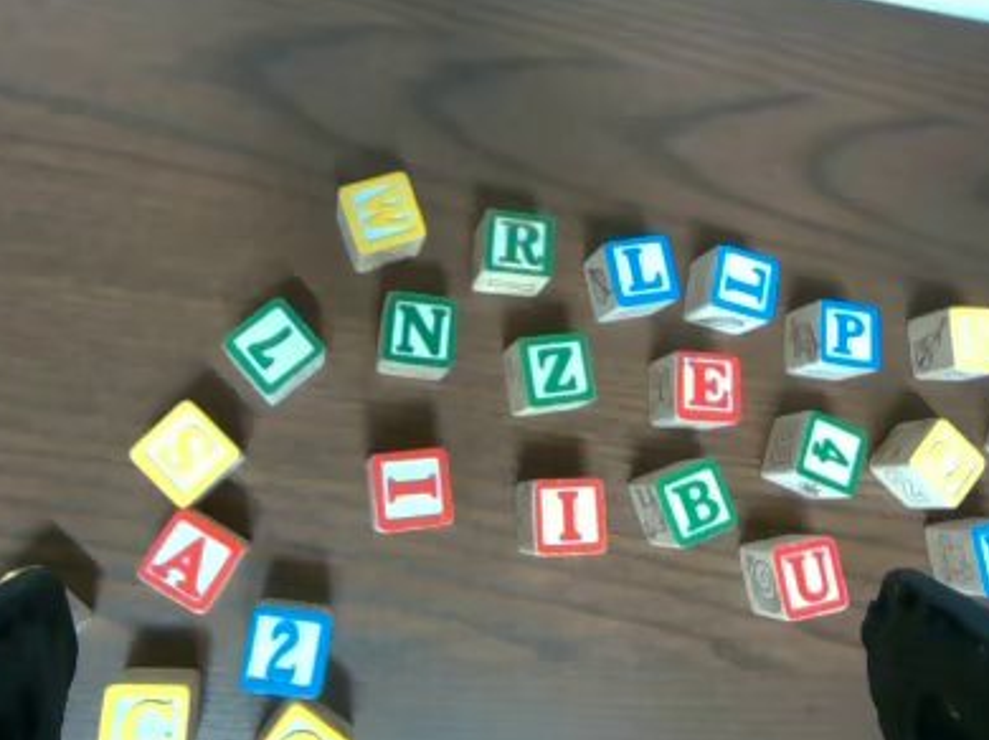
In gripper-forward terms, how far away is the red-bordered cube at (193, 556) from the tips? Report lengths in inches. 6.5 in.
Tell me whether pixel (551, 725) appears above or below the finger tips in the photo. Below.
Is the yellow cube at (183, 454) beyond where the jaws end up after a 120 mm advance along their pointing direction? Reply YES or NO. YES.
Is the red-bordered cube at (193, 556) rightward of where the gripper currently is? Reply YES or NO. NO.
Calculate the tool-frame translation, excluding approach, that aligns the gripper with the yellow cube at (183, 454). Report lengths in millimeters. Left: 105 mm; down: 108 mm.
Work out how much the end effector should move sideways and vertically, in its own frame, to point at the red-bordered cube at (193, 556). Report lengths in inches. Left: 3.9 in; down: 5.4 in.
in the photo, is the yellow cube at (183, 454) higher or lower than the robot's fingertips Higher.
